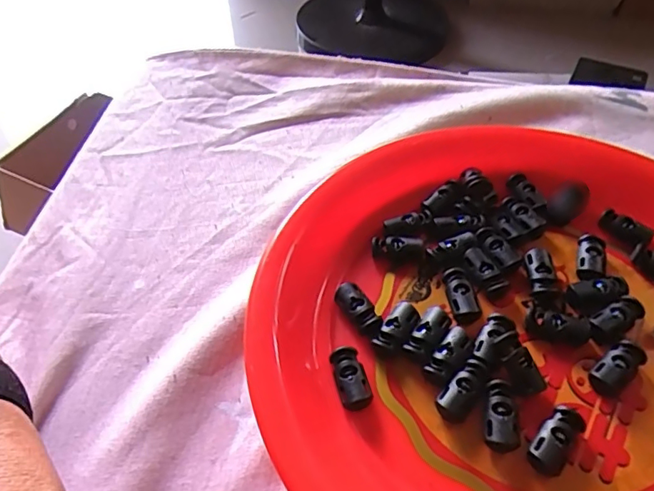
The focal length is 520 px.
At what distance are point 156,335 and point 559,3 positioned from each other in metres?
1.45

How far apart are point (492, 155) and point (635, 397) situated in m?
0.15

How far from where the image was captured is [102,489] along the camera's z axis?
21.0 centimetres

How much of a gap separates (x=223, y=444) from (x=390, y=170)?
173 mm

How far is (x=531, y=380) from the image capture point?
22.4cm

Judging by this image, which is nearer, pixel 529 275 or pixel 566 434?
pixel 566 434

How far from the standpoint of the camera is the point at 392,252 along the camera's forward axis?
11.08 inches

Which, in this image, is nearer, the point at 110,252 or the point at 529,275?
the point at 529,275

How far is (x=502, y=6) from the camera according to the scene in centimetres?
138.2

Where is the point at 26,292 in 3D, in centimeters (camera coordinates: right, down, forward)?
(-15.7, 2.5, 27.2)

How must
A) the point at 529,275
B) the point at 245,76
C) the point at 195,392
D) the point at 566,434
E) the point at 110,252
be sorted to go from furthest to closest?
the point at 245,76, the point at 110,252, the point at 529,275, the point at 195,392, the point at 566,434

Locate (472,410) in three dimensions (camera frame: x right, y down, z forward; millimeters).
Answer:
(62, 71, 223)

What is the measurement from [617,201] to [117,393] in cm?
28.1

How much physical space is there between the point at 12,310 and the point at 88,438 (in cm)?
8.6

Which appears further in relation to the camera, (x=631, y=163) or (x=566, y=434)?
(x=631, y=163)

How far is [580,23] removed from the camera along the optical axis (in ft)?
4.49

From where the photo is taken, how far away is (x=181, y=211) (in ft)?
1.02

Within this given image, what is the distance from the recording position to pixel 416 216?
0.29 meters

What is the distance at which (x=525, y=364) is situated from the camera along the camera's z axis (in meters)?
0.23

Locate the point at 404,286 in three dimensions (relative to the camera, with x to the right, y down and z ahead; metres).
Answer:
(0.040, 0.021, 0.271)

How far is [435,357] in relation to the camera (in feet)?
0.77

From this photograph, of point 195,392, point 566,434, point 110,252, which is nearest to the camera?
point 566,434

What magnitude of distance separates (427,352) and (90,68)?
32.46 inches
